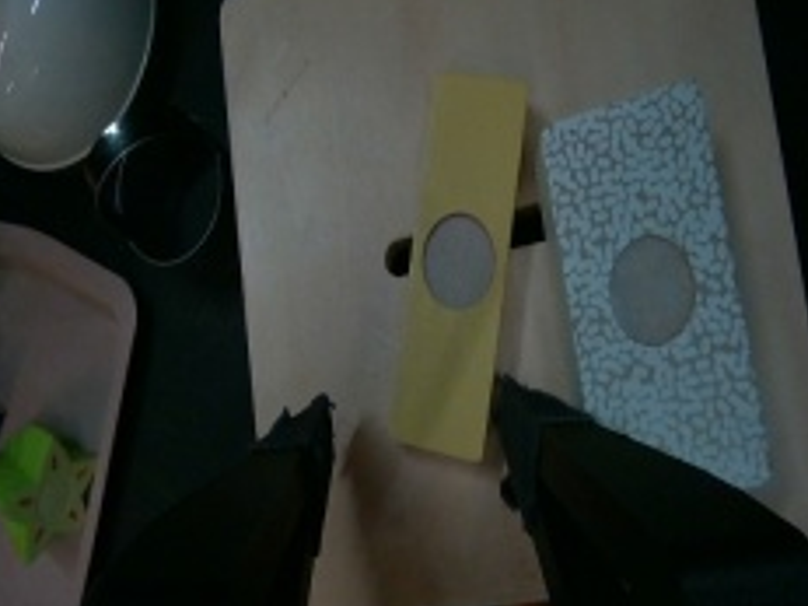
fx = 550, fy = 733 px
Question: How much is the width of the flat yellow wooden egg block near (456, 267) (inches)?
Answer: 0.9 inches

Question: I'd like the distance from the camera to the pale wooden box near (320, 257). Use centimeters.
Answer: 16.2 centimeters

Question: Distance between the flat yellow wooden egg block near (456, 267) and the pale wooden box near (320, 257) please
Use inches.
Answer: 1.7 inches

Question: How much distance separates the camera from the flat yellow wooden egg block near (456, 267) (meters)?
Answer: 0.145 meters

